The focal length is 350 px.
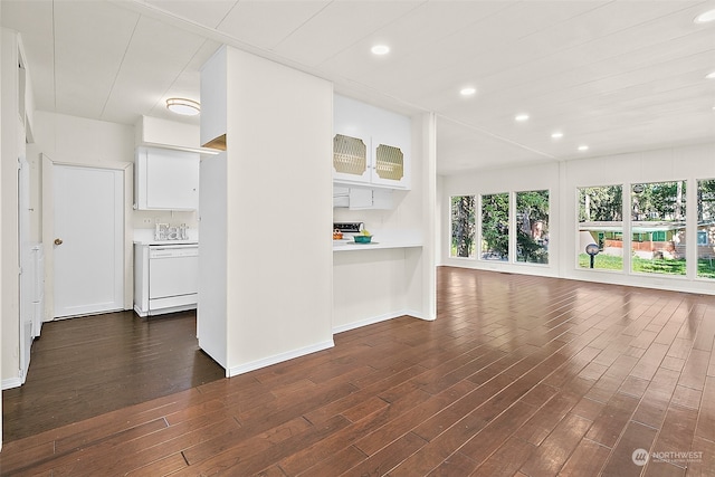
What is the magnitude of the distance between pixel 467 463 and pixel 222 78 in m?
3.15

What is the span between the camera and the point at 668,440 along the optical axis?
2.04 meters

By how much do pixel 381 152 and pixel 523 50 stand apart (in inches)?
72.8

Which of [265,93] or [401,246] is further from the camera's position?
[401,246]

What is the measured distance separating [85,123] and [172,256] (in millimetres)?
2136

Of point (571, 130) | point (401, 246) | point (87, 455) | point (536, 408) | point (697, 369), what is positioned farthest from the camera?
point (571, 130)

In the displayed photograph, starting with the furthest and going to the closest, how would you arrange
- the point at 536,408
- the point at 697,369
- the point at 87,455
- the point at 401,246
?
1. the point at 401,246
2. the point at 697,369
3. the point at 536,408
4. the point at 87,455

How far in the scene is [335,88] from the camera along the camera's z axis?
12.3 ft

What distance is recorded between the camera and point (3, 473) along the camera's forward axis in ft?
5.69

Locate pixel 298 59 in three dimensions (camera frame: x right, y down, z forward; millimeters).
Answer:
(-506, -1543, 3055)

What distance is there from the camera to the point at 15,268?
8.73 ft

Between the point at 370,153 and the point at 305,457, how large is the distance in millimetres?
3231

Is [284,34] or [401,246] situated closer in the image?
[284,34]

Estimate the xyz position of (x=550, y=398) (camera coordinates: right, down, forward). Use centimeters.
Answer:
(137, 113, 251)

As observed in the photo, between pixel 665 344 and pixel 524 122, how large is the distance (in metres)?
3.21

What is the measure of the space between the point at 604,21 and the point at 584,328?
319 cm

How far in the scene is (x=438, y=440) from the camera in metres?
2.02

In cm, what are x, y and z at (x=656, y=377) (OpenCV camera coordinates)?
(241, 112, 286)

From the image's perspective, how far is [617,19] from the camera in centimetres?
252

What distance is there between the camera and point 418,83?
11.9 ft

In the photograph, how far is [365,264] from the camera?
4340 mm

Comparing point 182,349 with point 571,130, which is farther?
point 571,130

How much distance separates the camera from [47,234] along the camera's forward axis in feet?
14.5
